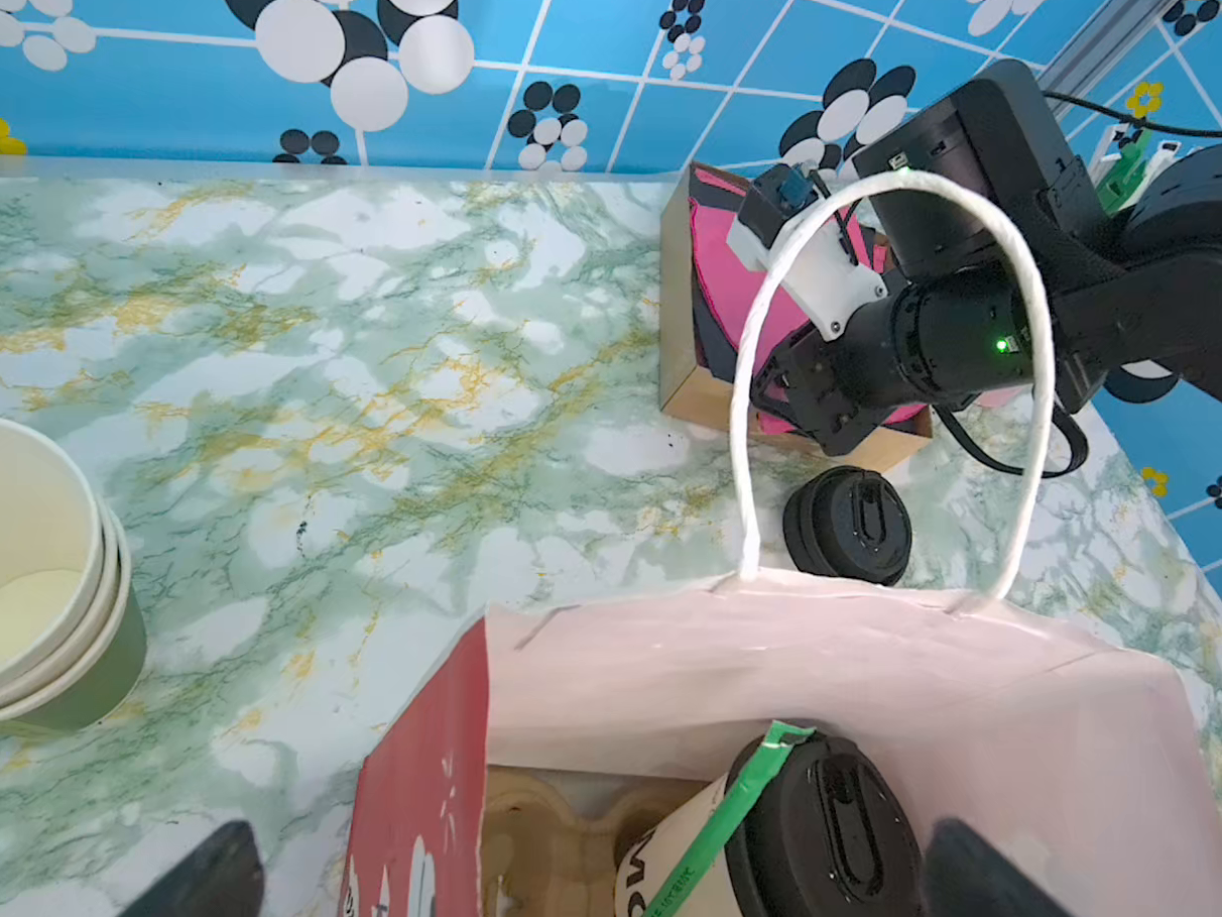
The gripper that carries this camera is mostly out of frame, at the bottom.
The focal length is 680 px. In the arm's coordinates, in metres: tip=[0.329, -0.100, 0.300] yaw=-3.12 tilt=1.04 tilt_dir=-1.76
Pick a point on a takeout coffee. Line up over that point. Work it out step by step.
Takeout coffee: pixel (721, 911)
Where the gripper would land: (384, 888)
Error right in the image ≈ 0.106 m
Error up in the image ≈ -0.009 m
Image right, in the arm's axes = (cos(yaw), sin(yaw)) = (cos(-3.12), sin(-3.12)) = (-1.000, -0.022)
Image up, in the arm's axes = (-sin(yaw), cos(yaw)) = (0.022, -1.000)
Move = error right * image right + error up * image up = 0.106 * (-1.000, -0.022) + (-0.009) * (0.022, -1.000) = (-0.106, 0.007) m
Goal = tip + move = (0.329, -0.100) + (-0.106, 0.007) = (0.223, -0.093) m
Length of the move = sqrt((-0.106)^2 + 0.007^2) = 0.106 m
Lined up before the move (within 0.02 m)? 0.106 >= 0.02, so no
